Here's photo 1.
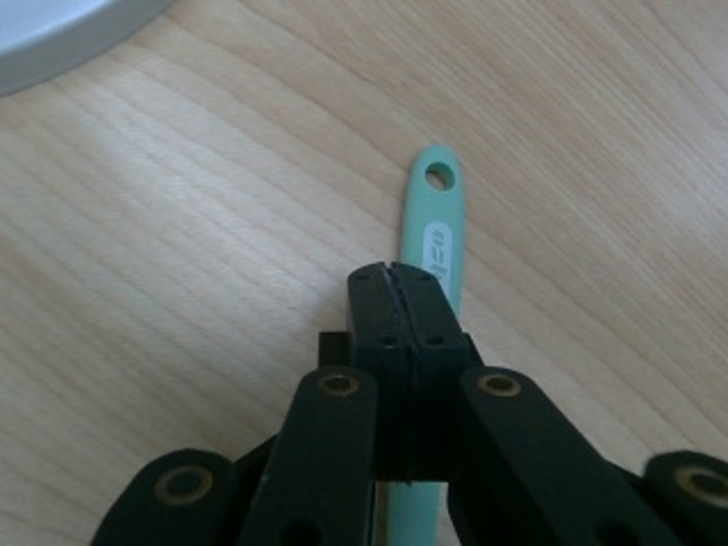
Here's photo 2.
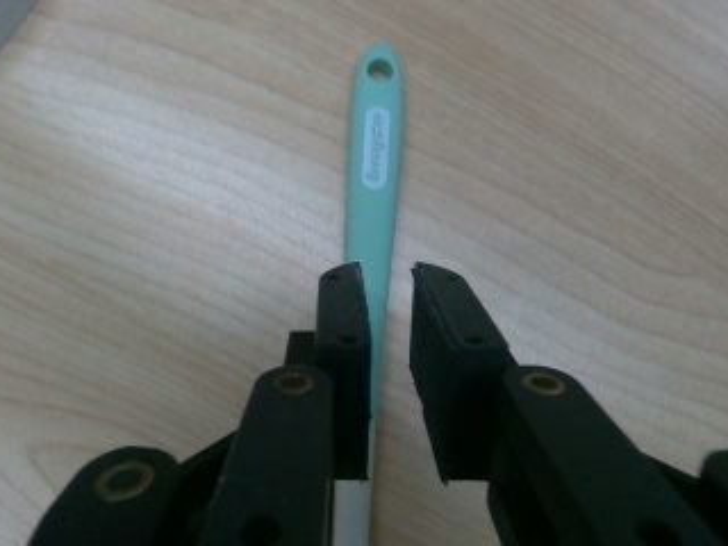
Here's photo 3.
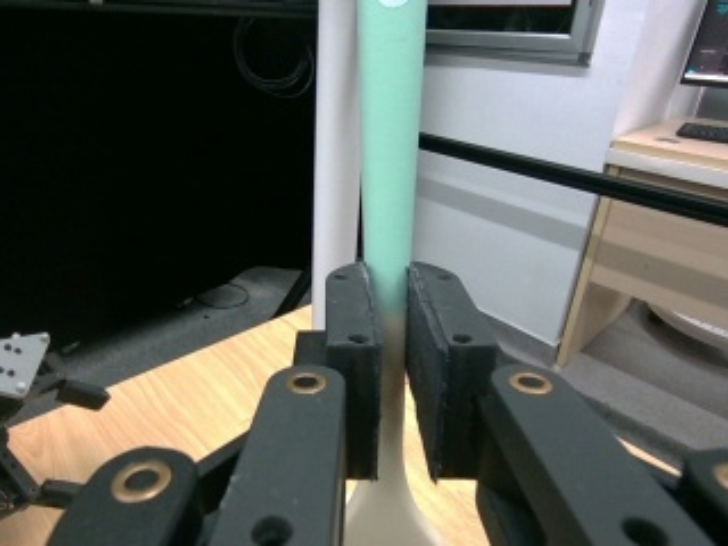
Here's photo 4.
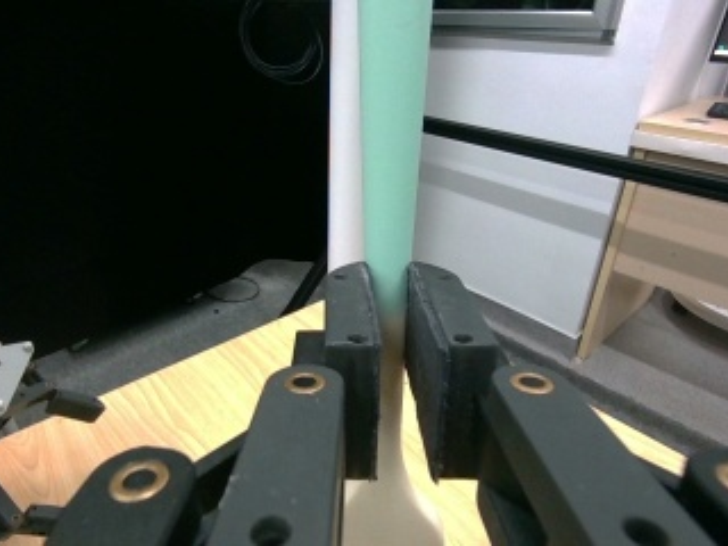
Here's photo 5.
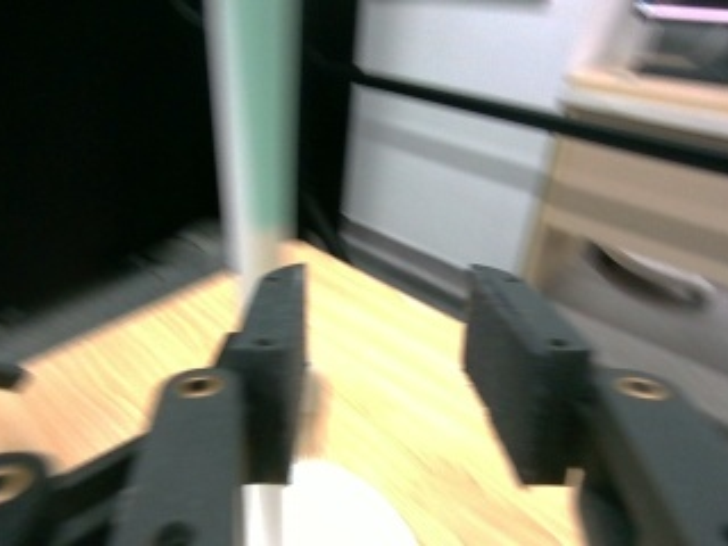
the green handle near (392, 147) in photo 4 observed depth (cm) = 8.6
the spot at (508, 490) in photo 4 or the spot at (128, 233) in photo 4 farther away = spot at (128, 233) in photo 4
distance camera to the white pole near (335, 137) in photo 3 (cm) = 18.9
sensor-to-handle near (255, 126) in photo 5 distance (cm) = 15.1
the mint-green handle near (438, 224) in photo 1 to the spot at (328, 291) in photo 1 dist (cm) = 3.0
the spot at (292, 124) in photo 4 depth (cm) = 168.4
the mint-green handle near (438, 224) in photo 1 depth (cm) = 10.4
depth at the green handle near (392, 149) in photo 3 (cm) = 8.7
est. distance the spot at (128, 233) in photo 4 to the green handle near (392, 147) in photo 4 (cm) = 149.3
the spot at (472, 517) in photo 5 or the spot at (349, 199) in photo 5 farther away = spot at (349, 199) in photo 5
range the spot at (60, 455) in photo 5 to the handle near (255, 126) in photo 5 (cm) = 40.3
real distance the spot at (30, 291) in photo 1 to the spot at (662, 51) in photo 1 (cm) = 18.5
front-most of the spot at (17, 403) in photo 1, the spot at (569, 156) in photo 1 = spot at (17, 403) in photo 1
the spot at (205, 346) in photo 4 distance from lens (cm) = 152.4
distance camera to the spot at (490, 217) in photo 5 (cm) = 156.1
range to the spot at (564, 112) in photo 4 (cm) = 133.9
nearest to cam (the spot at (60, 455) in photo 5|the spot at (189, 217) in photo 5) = spot at (60, 455) in photo 5
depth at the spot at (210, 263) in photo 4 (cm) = 166.3
